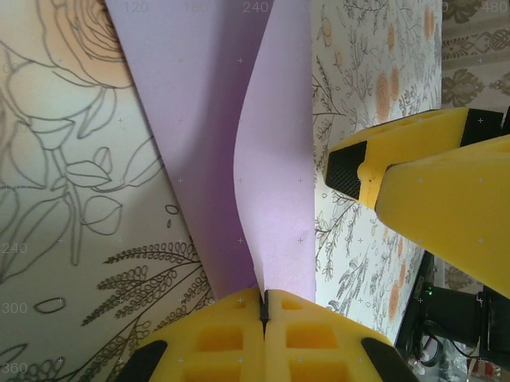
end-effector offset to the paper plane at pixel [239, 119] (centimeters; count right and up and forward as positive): [-0.7, +5.2, +1.7]
